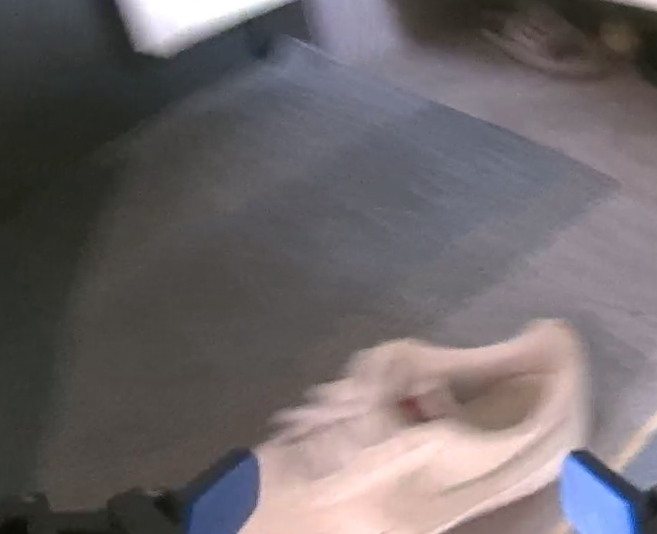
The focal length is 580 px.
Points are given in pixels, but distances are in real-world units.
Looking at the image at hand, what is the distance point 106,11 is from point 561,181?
0.757 metres

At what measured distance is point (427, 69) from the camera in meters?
0.886

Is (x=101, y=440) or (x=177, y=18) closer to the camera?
(x=101, y=440)

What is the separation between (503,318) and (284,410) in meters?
0.201

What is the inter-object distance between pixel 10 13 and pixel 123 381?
0.651m

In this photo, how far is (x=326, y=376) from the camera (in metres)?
0.476

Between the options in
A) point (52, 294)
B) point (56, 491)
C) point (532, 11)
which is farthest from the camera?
point (532, 11)

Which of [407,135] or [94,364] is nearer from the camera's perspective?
[94,364]

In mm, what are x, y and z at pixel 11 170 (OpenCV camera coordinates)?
(-551, -176, 878)

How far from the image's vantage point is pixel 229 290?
588 mm

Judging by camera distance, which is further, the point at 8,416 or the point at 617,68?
the point at 617,68

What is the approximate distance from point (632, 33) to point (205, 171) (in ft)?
2.272

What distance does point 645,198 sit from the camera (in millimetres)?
553

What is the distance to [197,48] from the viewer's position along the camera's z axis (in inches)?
37.89

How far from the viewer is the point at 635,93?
72.5 cm

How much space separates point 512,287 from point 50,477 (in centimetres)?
46.2

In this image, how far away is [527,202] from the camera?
0.587m

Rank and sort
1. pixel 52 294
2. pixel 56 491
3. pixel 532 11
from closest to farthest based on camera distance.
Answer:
pixel 56 491
pixel 52 294
pixel 532 11

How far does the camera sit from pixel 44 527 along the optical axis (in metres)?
0.082

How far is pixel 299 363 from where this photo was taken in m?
0.493

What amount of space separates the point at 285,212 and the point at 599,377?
396 millimetres

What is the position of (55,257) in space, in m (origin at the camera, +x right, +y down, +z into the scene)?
(-0.380, -0.021, 0.735)

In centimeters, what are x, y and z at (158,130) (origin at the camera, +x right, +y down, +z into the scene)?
(-29.7, -23.6, 94.7)
